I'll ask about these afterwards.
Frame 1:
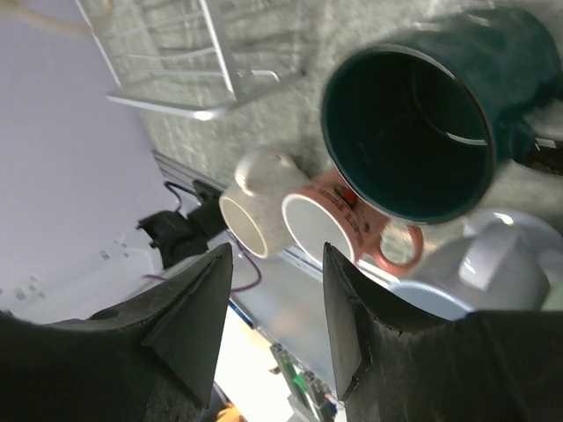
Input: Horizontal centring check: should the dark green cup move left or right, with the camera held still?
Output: Left.
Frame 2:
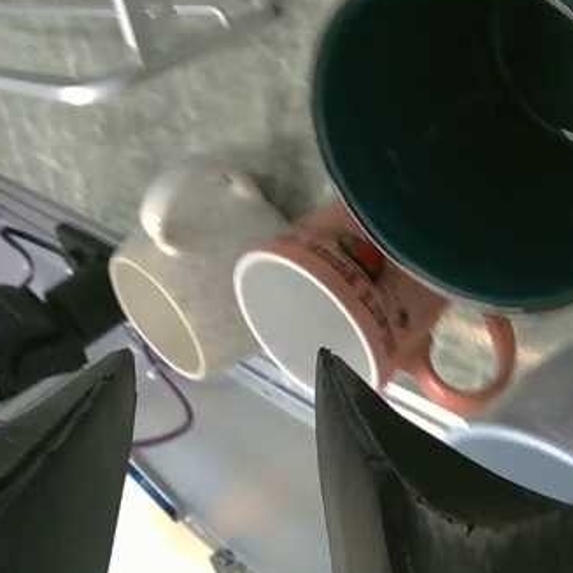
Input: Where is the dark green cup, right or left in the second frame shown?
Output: Right.
